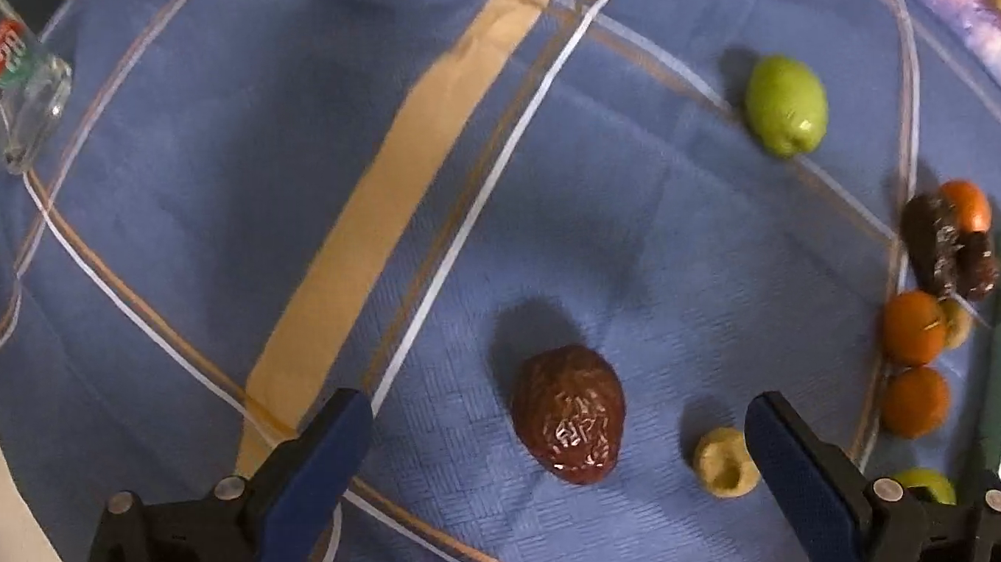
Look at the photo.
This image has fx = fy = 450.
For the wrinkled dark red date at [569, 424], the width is 33mm.
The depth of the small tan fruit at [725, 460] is 131mm.
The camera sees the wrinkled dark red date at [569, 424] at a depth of 119mm.
